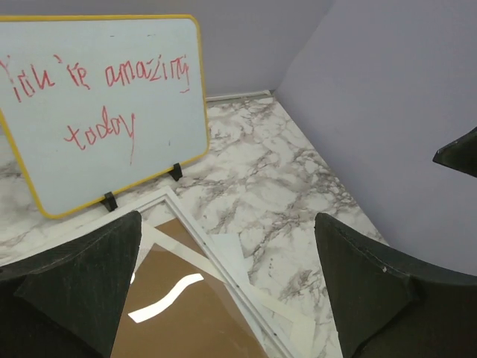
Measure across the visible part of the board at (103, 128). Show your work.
True size: about 27.8 cm
Opposite edges: (103, 15), (104, 193)
Apparent size = sqrt((104 - 103)^2 + (193 - 15)^2) = 178 px
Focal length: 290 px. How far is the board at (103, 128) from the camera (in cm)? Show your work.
Distance from the camera = focal length * true size / apparent size = 290 * 27.8 / 178 = 45.3 cm
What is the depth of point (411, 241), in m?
0.795
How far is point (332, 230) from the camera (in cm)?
12.3
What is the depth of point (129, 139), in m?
0.516
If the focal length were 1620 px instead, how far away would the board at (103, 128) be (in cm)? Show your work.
Distance from the camera = focal length * true size / apparent size = 1620 * 27.8 / 178 = 253.0 cm
